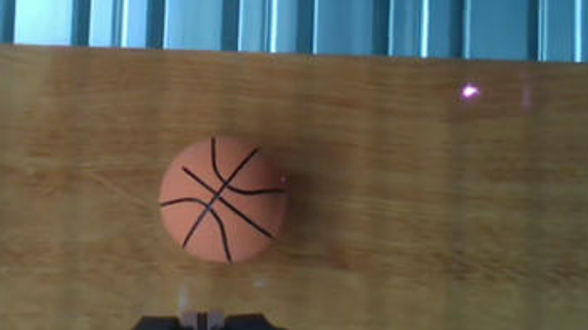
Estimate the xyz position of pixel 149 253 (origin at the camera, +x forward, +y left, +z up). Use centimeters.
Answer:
(37.9, 7.2, -4.5)

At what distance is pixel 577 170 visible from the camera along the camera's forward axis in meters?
0.404

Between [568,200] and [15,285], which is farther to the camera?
[568,200]

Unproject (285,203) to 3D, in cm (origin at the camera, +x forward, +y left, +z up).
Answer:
(38.7, 0.4, -2.0)

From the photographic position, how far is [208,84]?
0.385 metres

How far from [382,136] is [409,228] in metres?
0.048

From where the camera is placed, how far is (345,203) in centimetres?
39.1

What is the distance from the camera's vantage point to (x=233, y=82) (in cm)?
38.6

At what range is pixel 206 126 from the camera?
1.260 ft

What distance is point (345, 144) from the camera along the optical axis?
15.42 inches

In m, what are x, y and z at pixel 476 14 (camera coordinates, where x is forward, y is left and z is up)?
(0.404, -0.095, 0.079)

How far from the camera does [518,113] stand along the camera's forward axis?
15.82 inches

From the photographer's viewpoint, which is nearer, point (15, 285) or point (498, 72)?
point (15, 285)

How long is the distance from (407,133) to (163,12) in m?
0.141

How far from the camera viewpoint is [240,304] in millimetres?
383

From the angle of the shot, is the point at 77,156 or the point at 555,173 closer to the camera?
the point at 77,156

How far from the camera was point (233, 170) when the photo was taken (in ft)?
1.114

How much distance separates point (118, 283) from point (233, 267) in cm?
5.9

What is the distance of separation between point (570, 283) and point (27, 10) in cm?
30.9

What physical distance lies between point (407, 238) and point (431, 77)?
0.083 m

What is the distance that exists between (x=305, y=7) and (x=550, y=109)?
0.444ft
